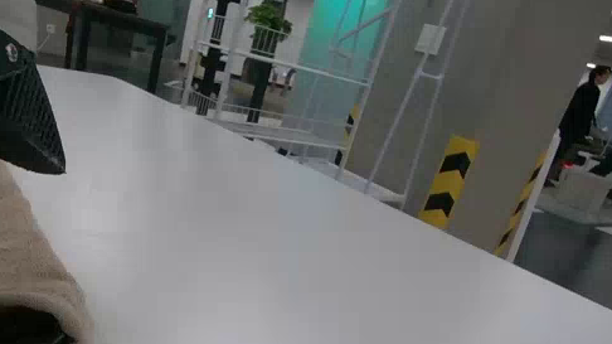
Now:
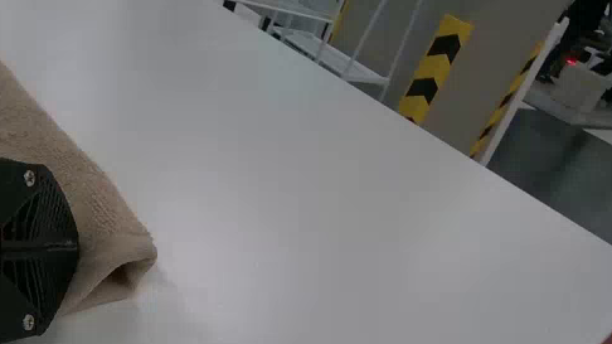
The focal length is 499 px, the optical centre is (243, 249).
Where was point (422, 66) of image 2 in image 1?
[436, 182]
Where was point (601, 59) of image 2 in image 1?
[597, 162]
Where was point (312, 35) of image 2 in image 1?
[327, 162]
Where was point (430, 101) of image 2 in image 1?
[448, 213]
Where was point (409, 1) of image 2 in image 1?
[416, 126]
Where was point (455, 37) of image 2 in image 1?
[464, 154]
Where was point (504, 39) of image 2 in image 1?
[509, 153]
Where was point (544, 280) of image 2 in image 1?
out of view
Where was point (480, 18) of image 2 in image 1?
[485, 136]
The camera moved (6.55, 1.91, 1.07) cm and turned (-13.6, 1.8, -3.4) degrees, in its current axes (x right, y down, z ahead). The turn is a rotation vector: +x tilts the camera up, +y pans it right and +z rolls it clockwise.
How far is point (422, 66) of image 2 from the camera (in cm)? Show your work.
Same point in image 1: (436, 182)
Lens distortion: small
With the camera's turn undone = (436, 182) rotated by (13.6, -1.8, 3.4) degrees = (436, 69)
Shift in x = 436 - 422 = 14 px
Pixels from centre = 436 - 243 = 193 px
Depth = (focal length * move right - pixels from centre * move ahead) / shift = (499 * 6.55 - 193 * 1.07) / 14 = (3268.45 - 206.51) / 14 = 3061.94 / 14 = 218.7 cm
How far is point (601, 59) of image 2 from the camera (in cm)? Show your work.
Same point in image 1: (597, 162)
Lens distortion: small
With the camera's turn undone = (597, 162) rotated by (13.6, -1.8, 3.4) degrees = (605, 58)
Shift in x = 605 - 601 = 4 px, too small to triangulate
Depth ≈ 696.8 cm
